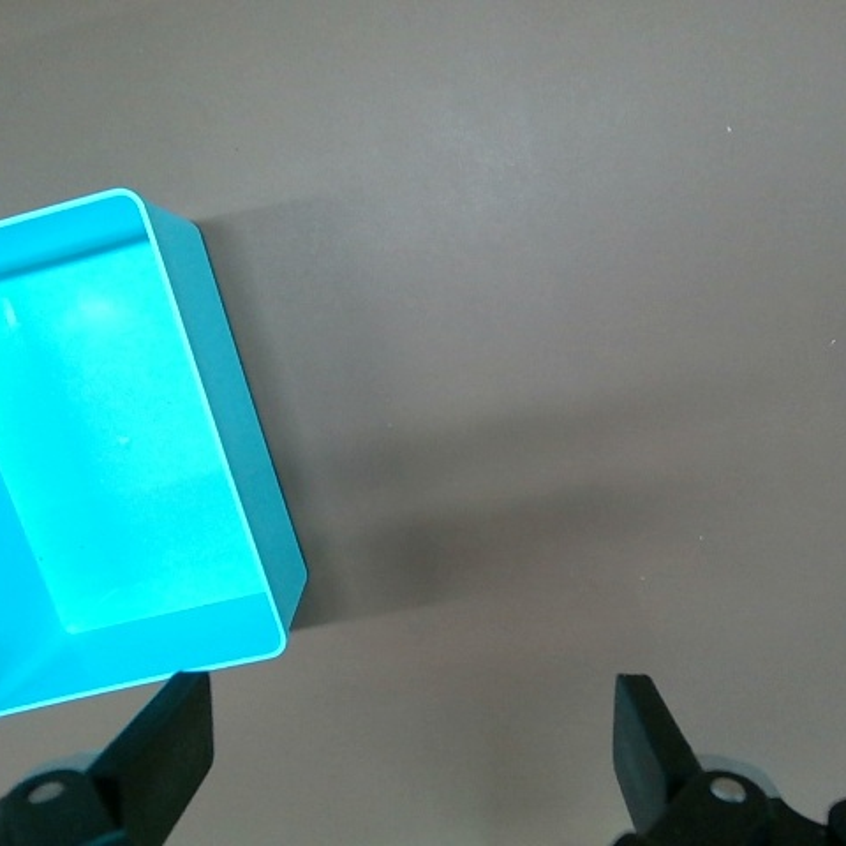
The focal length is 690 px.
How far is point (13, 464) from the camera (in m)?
0.555
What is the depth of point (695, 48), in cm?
47.4
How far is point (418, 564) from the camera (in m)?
0.566
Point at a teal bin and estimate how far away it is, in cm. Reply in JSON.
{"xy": [92, 527], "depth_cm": 56.5}
